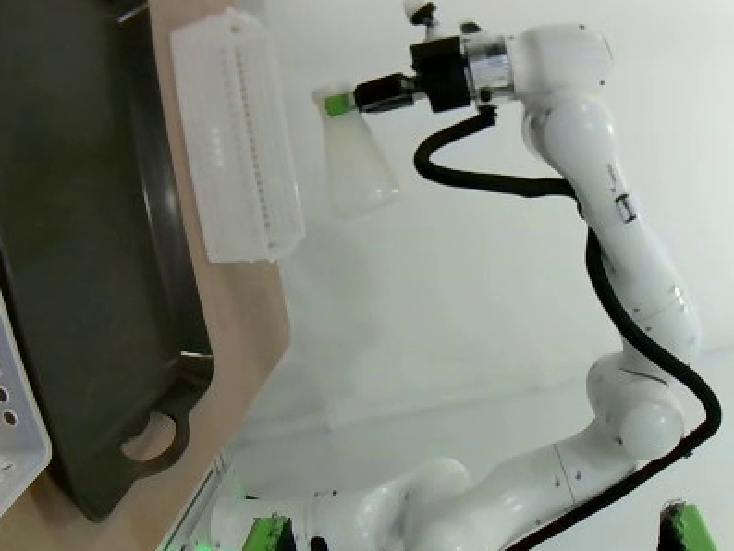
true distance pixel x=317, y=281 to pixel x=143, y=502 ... 1.21 meters
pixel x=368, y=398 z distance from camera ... 1.75 meters
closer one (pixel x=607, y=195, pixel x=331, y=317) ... pixel x=607, y=195
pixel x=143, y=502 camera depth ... 0.49 meters
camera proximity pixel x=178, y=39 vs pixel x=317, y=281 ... pixel x=178, y=39
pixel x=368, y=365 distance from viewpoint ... 1.72 meters
